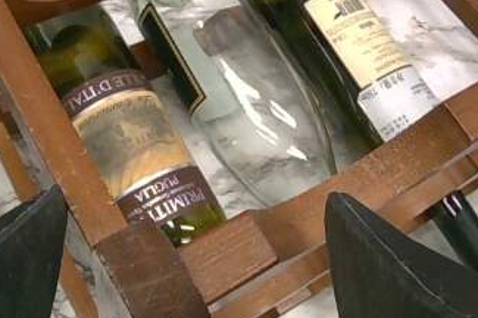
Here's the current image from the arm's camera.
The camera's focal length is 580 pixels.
Am I, at my fingertips, closer than 10 centimetres to the cream label seen at x=131, y=161? Reply YES or NO.
Answer:
NO.
What's the approach distance from the fingertips to the white label seen at x=356, y=53 (cm)?
Answer:
Estimated 22.8 centimetres.
The white label seen at x=356, y=53 is on the left or the right of the end effector?
Answer:
For the white label seen at x=356, y=53, it's right.
